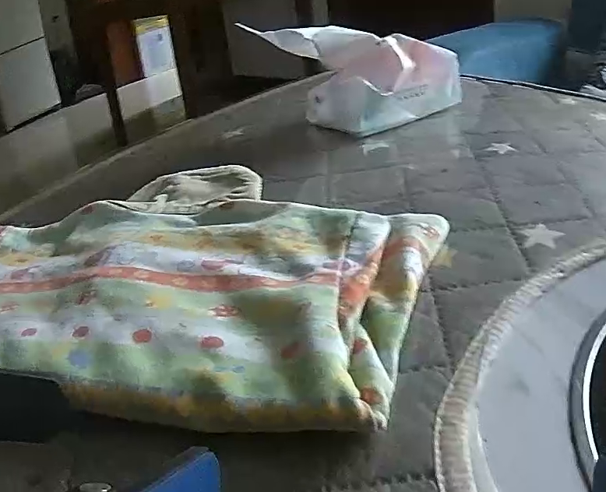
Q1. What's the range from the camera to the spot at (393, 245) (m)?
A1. 0.291 meters

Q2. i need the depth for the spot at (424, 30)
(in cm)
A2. 240.5 centimeters

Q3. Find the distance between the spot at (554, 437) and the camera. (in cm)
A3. 19.0 centimeters

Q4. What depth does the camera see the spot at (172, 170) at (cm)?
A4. 49.5 centimeters

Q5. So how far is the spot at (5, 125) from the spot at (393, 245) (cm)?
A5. 454.8 centimeters

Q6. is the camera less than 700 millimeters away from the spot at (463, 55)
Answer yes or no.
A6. no

